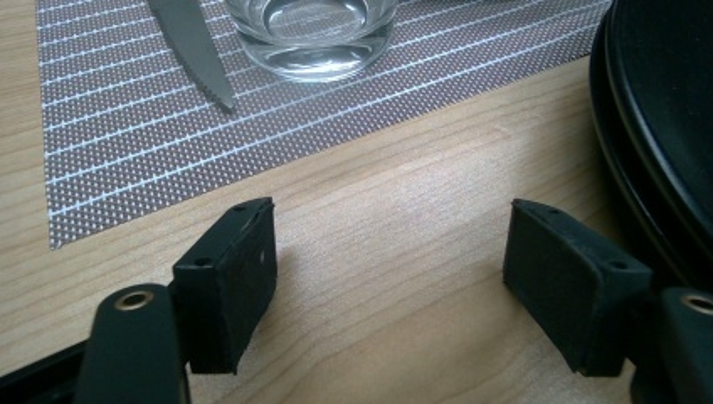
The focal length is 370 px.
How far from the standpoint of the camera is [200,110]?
0.134 m

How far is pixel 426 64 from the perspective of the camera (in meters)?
0.148

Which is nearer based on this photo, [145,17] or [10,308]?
[10,308]

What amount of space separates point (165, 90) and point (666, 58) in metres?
0.166

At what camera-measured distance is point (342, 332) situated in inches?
3.78

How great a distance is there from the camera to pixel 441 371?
9.2cm

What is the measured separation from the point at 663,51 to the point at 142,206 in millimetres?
162

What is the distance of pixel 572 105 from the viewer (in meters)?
0.138

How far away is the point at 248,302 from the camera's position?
0.253ft

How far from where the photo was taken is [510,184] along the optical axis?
0.392 feet

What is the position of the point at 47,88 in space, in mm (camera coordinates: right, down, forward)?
(-119, -44, 140)

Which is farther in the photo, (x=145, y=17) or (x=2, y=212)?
(x=145, y=17)

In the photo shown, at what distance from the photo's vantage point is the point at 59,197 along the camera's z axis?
0.116m

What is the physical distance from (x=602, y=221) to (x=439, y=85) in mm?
74

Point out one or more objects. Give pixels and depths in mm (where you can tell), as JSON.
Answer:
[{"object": "glass", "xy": [311, 32]}, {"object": "striped mat", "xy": [126, 127], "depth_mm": 130}]

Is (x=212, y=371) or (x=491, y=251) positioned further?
(x=491, y=251)

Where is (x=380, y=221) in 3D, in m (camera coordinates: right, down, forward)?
(0.007, 0.006, 0.112)

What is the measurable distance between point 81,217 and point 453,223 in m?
0.115
